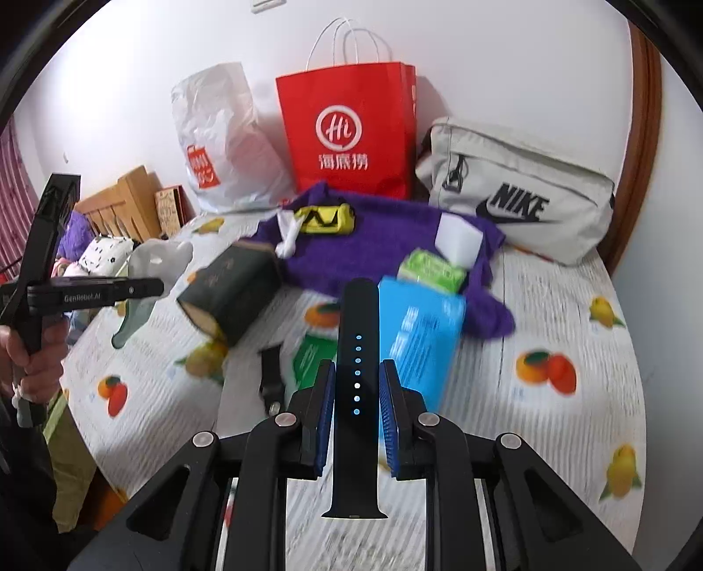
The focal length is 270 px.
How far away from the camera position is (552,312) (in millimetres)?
289

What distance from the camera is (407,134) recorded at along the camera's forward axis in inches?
15.49

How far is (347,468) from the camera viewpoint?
0.313 feet

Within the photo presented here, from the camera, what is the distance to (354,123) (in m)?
0.384

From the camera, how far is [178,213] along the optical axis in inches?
30.33

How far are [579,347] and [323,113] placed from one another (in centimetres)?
52.4

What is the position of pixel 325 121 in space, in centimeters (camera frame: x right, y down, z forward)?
(-5.5, -30.8, 39.4)

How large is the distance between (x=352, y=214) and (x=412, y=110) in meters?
0.228

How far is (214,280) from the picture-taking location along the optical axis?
0.282 metres

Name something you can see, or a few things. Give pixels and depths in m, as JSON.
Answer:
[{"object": "black watch strap", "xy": [357, 387], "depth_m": 0.114}]

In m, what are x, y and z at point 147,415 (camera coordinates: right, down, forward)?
(-0.244, 0.136, 0.222)

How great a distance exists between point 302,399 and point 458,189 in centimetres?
39.5

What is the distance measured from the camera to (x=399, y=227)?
425mm

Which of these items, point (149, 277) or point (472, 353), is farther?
point (472, 353)

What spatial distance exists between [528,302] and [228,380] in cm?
37.4

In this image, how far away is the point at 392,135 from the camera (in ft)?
1.259

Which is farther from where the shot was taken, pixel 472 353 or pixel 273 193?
pixel 273 193

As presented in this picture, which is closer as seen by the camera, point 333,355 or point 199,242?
point 333,355
